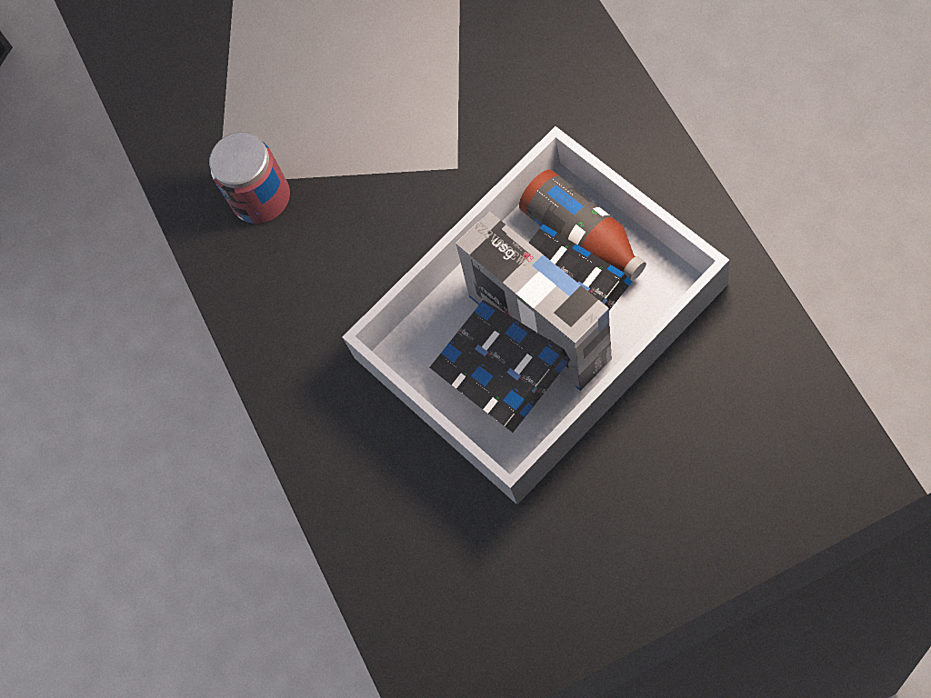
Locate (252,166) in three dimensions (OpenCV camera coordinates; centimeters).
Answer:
(-28.2, -24.1, 201.5)

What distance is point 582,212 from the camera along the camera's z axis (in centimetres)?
197.4

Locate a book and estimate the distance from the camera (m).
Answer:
[515,351], 1.908 m

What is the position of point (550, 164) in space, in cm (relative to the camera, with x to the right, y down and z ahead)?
(11.5, -25.0, 205.8)

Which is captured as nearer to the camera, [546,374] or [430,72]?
[546,374]

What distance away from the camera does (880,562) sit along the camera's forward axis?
140.6 cm

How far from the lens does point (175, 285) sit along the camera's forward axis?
315.5 cm

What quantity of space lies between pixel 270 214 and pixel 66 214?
4.271 ft

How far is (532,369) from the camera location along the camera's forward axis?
187.8 cm

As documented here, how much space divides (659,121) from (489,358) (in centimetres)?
43.1

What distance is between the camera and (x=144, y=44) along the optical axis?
88.87 inches

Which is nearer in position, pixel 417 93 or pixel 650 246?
pixel 650 246

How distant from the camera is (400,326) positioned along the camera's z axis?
79.72 inches

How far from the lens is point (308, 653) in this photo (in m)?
2.829

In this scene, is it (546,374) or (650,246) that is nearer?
(546,374)

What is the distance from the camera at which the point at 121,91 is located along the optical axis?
7.323ft

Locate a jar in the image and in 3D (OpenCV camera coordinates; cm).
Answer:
[249, 177], at (-28.5, -22.6, 200.9)

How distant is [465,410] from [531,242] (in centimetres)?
23.4

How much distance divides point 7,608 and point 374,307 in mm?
1367
